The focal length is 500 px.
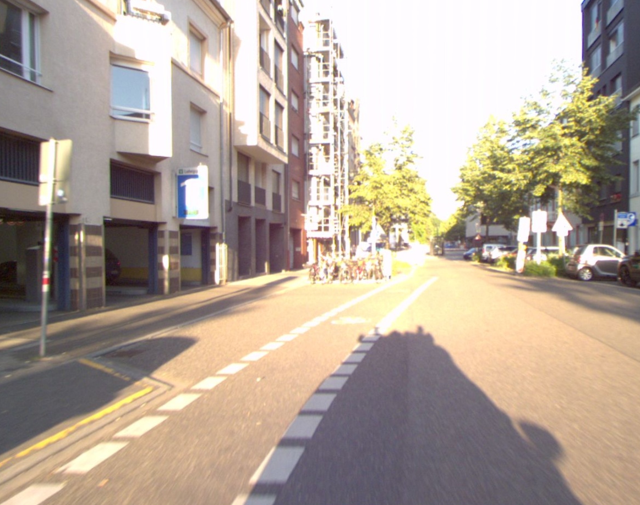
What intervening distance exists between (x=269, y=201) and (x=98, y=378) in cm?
1975

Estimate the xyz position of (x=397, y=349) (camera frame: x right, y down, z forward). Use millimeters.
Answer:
(1336, 1629, 8338)

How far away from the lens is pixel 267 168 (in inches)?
1017

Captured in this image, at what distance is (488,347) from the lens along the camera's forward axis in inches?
318

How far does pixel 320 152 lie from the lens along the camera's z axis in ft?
111

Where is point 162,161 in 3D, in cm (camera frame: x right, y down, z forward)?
(-427, -249, 1414)

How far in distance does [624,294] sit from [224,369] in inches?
516

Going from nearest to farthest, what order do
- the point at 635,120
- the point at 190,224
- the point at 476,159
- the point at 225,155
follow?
1. the point at 190,224
2. the point at 225,155
3. the point at 635,120
4. the point at 476,159

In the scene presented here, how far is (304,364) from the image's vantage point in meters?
7.18

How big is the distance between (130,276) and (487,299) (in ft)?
46.6

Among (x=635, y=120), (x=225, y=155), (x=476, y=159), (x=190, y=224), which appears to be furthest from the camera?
(x=476, y=159)

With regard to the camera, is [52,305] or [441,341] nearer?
[441,341]

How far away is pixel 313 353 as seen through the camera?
8004 mm

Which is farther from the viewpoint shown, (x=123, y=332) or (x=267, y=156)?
(x=267, y=156)

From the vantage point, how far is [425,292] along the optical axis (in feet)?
53.9

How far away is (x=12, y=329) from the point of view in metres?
10.3

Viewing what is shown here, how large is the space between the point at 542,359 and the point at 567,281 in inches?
546

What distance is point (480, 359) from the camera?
732 cm

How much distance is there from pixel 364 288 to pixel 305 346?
10029 millimetres

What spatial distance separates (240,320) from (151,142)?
5.60 metres

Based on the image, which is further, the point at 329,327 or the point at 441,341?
the point at 329,327

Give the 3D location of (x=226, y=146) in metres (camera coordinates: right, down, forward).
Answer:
(-3.70, -4.29, 20.71)

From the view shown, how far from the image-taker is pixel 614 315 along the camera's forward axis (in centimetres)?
1087
